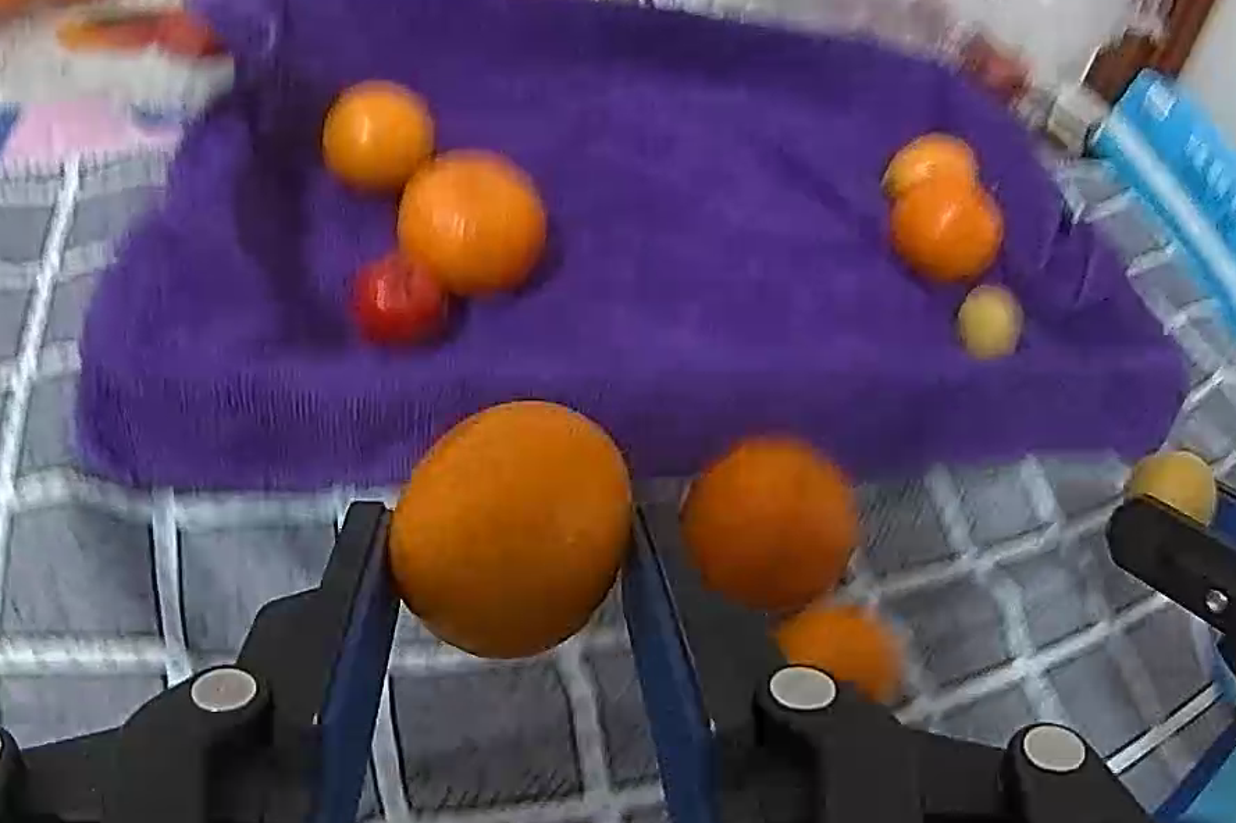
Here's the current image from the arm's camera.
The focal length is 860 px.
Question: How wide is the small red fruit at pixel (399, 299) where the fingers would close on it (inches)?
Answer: roughly 1.0 in

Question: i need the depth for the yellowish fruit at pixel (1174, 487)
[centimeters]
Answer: roughly 15.8 cm

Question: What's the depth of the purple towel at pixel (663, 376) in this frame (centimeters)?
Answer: roughly 19.1 cm

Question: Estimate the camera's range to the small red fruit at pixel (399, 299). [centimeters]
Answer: roughly 21.5 cm

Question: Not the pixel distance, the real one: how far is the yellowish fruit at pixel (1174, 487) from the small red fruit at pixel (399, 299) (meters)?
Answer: roughly 0.202 m

